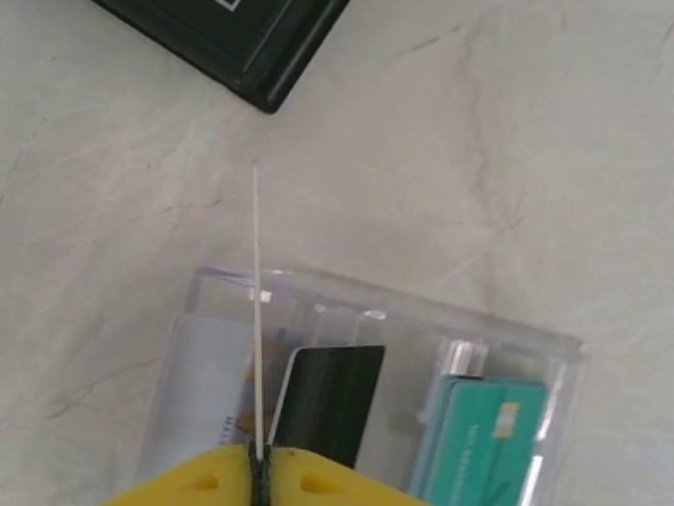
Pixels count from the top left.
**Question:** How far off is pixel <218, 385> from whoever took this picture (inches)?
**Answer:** around 7.1 in

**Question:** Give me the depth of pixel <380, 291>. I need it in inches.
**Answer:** around 9.2 in

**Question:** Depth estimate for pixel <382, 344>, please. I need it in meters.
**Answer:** around 0.234 m

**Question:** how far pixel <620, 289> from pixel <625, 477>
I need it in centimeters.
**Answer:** around 6.1 cm

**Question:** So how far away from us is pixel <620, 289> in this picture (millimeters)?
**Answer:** around 229 mm

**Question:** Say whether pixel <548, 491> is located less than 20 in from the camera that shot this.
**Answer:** yes

